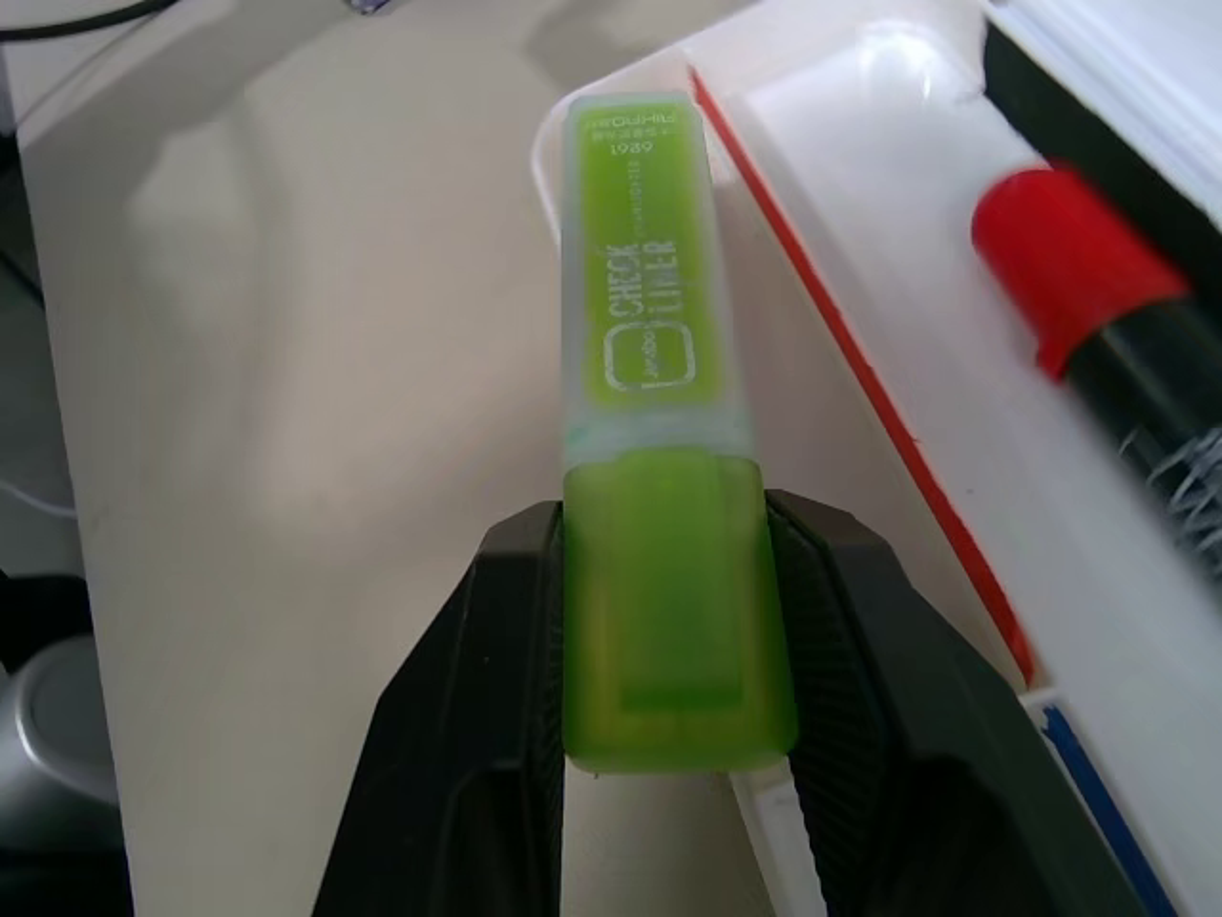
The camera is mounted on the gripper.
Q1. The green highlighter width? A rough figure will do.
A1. Around 23 mm

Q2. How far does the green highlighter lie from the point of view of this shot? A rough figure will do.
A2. Around 89 mm

